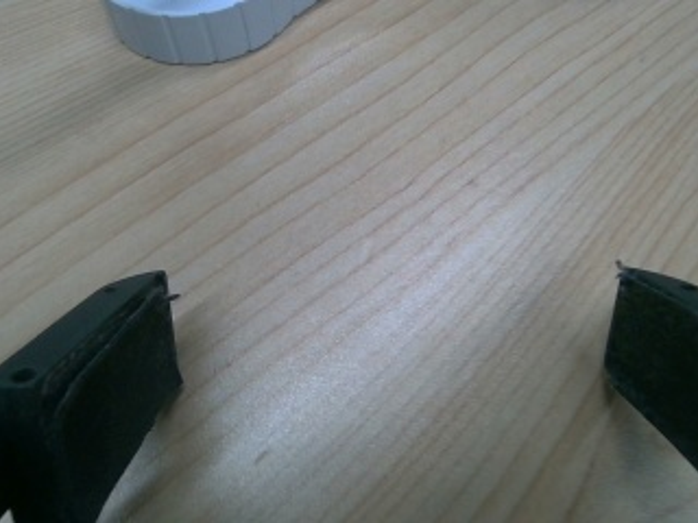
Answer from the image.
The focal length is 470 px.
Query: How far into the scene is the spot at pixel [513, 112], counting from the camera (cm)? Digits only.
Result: 12.8
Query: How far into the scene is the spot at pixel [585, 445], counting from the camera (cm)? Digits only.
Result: 9.2
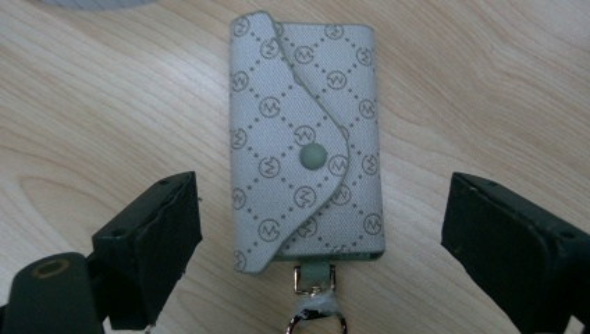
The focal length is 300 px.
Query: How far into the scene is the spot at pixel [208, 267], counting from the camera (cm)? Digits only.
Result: 13.7
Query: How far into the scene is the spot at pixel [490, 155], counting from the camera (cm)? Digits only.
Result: 14.9
